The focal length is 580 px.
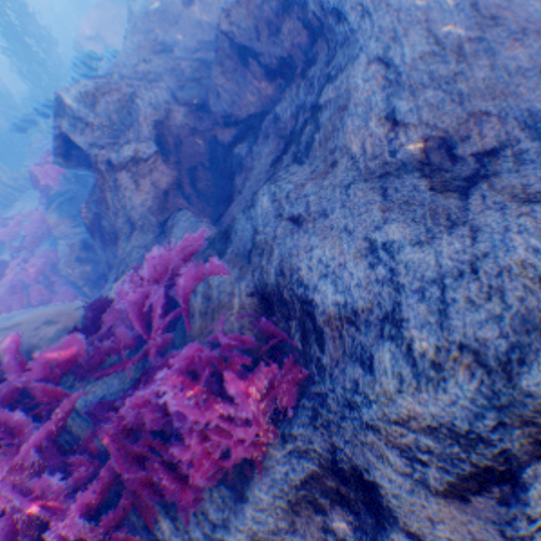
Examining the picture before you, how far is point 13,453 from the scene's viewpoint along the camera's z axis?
4639mm

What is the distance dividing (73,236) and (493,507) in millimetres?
9056

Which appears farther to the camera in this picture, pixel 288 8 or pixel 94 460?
pixel 288 8

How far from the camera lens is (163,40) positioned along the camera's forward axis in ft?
32.2

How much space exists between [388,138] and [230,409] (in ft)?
8.13

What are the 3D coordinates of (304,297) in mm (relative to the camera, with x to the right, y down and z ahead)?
(276, 180, 4271)

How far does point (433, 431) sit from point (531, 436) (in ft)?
1.85

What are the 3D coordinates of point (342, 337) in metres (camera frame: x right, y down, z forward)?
(0.52, 0.44, 3.98)

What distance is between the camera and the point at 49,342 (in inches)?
215

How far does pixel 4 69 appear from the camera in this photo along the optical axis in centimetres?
3434

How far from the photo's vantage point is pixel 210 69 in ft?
25.8

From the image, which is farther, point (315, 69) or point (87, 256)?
point (87, 256)

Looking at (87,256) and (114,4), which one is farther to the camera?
(114,4)

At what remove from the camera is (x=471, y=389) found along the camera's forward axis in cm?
331

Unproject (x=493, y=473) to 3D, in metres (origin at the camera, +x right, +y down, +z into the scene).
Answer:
(1.31, 1.17, 3.36)

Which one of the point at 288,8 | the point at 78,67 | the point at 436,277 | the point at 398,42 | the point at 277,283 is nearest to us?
the point at 436,277

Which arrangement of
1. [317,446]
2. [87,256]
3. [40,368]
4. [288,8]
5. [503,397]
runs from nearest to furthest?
[503,397], [317,446], [40,368], [288,8], [87,256]

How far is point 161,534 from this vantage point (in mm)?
4464

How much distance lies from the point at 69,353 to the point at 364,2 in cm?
428

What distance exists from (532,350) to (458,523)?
1137mm

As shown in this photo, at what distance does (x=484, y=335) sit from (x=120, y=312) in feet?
10.4

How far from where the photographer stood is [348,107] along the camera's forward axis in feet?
16.7

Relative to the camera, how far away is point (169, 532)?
4.42m
